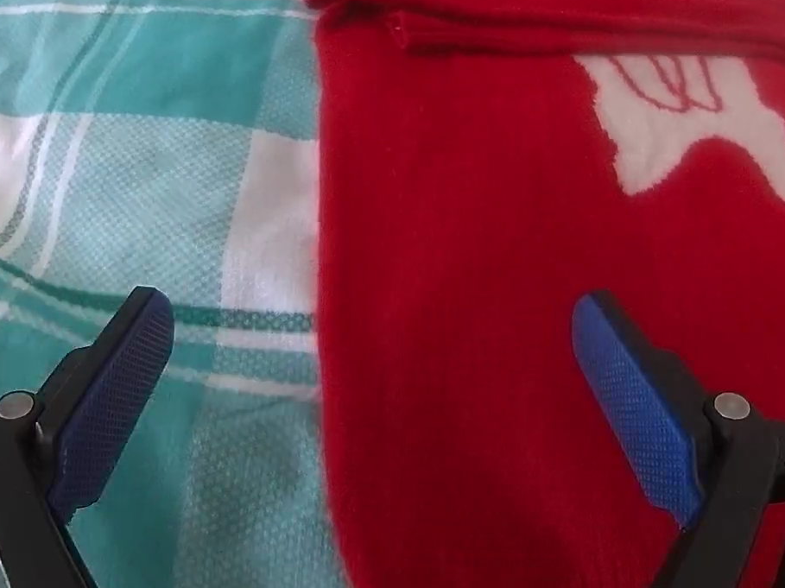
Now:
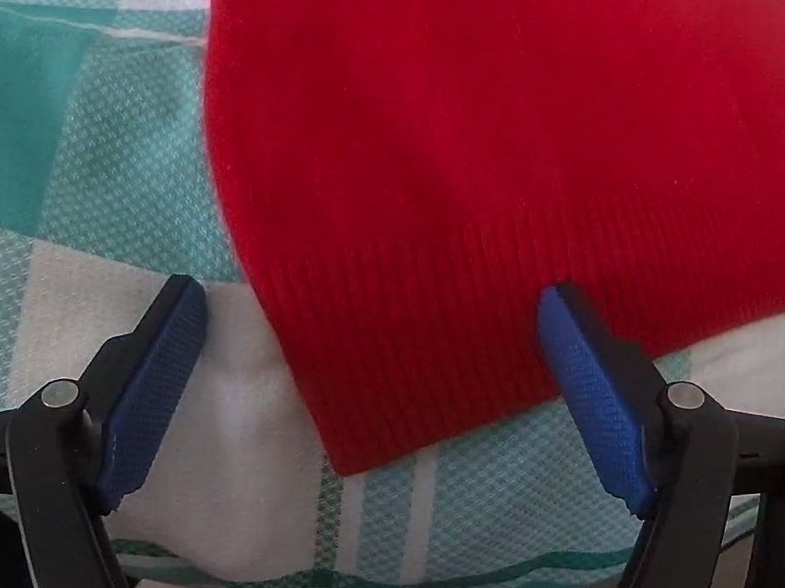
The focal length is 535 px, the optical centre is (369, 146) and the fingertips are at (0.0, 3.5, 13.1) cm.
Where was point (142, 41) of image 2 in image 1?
[250, 397]
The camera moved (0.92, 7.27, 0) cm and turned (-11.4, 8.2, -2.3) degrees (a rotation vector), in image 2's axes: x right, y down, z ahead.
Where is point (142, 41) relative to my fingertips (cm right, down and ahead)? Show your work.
Same point in image 1: (250, 397)
Lens distortion: too large to triangulate
Depth by eye ≈ 14.3 cm
Right of the camera ≈ -6.6 cm
Down from the camera ≈ -3.1 cm
From the fingertips = (right, down, depth) − fingertips = (-6.6, -3.1, 14.3) − (0.0, 3.5, 13.1) = (-6.6, -6.6, 1.2) cm
Between the fingers? no
